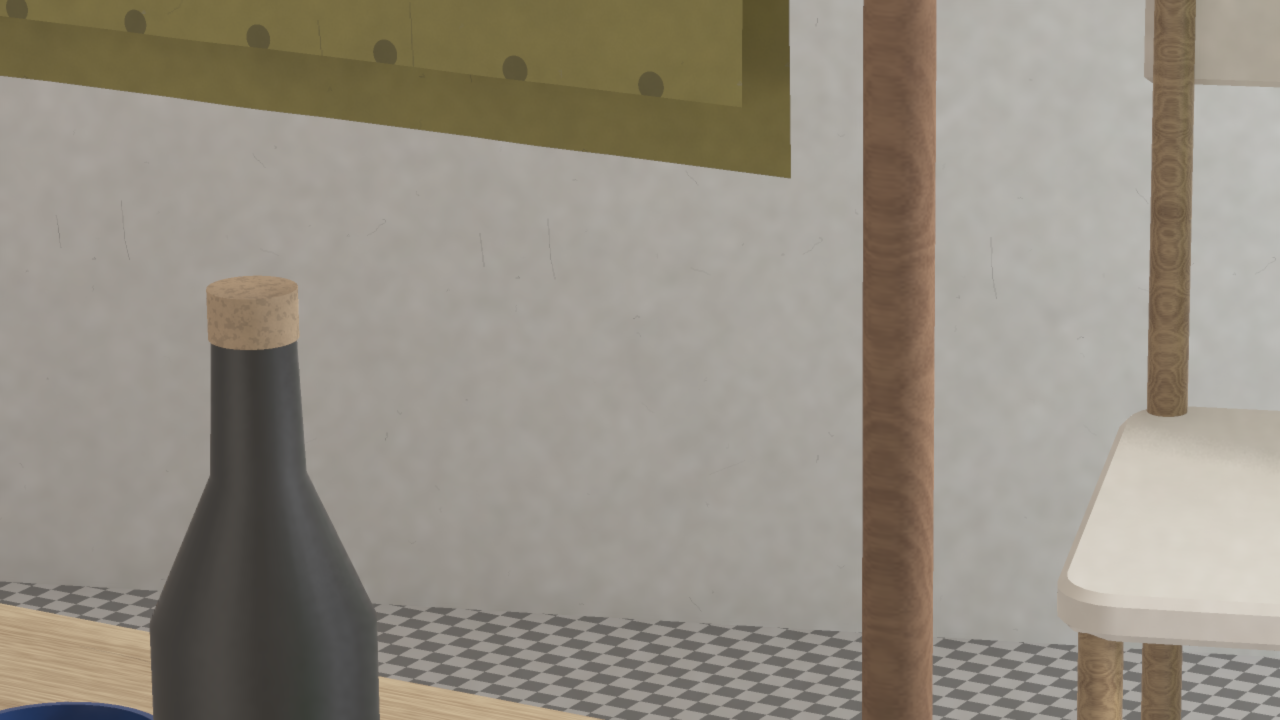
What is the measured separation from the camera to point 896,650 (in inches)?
67.45

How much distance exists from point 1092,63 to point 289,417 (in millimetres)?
2556

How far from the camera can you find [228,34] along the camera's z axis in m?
1.792

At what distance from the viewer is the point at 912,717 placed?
172.1 cm

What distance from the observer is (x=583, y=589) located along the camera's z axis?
14.107 feet

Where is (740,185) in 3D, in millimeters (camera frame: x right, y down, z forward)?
(87, -151, 4166)

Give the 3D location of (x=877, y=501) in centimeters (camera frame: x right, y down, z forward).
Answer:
(8.4, 5.0, 170.1)

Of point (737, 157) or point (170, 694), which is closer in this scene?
point (170, 694)

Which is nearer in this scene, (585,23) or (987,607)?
(585,23)

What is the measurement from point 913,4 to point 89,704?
0.410 meters

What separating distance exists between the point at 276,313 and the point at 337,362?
2.728m

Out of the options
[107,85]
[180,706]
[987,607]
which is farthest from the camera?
[987,607]

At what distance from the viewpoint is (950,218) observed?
13.565ft

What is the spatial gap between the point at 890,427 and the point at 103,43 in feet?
1.233

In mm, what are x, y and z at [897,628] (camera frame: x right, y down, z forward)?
(92, 95, 1711)

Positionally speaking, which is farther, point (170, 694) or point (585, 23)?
point (585, 23)

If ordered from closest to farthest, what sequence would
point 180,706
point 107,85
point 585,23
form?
1. point 180,706
2. point 585,23
3. point 107,85

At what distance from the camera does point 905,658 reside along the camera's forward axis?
1.714 metres

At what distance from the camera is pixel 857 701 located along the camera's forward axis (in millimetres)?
4086

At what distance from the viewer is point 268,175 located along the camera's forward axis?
13.959ft

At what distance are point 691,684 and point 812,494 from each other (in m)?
0.217

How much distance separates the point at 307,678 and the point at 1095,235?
8.502 feet

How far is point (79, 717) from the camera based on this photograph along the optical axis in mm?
1781
